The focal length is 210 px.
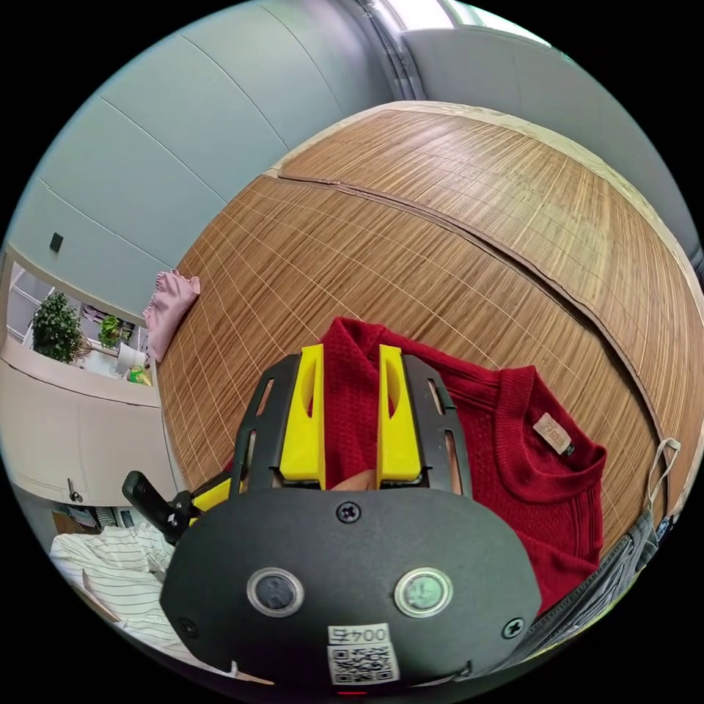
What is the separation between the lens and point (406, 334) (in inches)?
10.00

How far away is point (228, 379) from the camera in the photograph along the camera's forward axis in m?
0.351

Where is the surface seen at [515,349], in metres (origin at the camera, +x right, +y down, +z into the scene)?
(0.195, -0.013, 0.202)

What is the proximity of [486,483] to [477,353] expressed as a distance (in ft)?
0.497

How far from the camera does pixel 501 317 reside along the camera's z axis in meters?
0.215

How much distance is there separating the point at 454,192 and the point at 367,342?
33.5 cm

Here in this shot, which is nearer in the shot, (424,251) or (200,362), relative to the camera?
(424,251)

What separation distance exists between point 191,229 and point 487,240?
1576 millimetres

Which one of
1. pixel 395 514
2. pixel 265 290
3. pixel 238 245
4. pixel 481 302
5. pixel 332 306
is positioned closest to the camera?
pixel 395 514

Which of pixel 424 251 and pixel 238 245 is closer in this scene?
pixel 424 251

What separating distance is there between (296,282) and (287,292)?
0.025 m

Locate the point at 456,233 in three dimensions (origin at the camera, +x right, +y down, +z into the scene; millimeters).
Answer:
(159, -195, 259)

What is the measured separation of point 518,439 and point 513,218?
338 millimetres

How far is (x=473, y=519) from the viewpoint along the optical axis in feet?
0.134

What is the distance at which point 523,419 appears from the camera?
6.91 inches

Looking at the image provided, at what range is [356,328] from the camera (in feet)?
0.849

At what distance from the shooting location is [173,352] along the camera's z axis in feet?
1.581

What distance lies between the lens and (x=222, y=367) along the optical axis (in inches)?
14.42

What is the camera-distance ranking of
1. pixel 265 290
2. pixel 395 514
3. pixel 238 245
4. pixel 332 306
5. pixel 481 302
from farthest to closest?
pixel 238 245
pixel 265 290
pixel 332 306
pixel 481 302
pixel 395 514

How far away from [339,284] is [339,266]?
0.036m

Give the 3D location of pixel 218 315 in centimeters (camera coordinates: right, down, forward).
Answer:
(-31.5, -10.3, 41.4)

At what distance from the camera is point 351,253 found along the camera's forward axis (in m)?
0.315

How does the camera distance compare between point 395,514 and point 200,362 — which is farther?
point 200,362
